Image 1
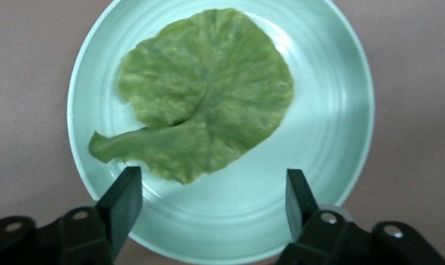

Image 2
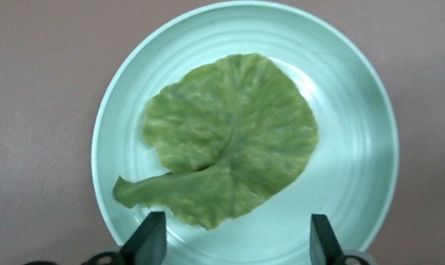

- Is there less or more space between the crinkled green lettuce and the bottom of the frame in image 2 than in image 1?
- Less
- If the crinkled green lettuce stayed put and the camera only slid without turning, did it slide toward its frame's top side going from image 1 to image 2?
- Yes
